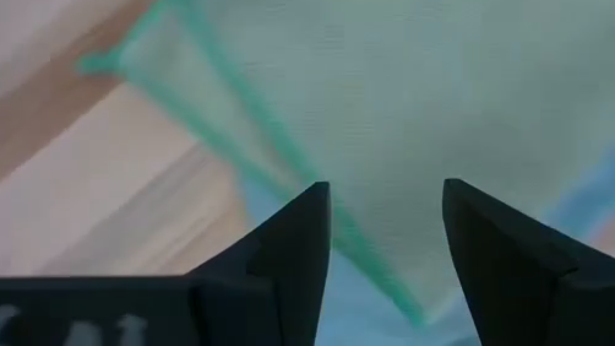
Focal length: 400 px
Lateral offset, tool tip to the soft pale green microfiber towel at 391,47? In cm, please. right 0.9 cm
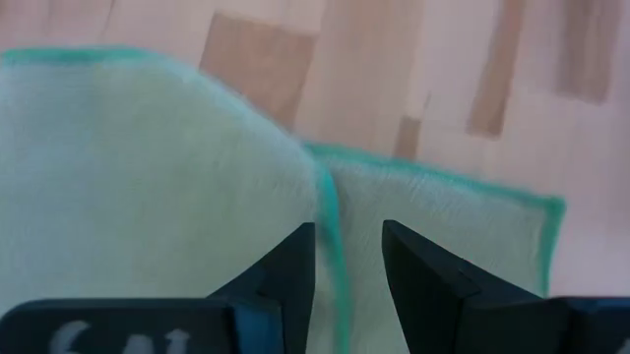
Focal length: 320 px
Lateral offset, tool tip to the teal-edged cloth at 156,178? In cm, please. left 7.7 cm
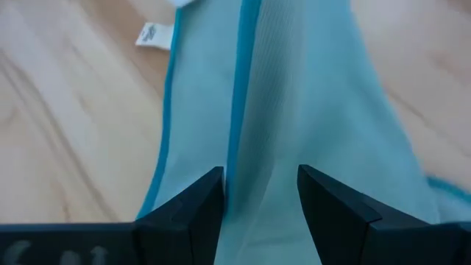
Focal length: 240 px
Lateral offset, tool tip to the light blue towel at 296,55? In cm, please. right 3.4 cm
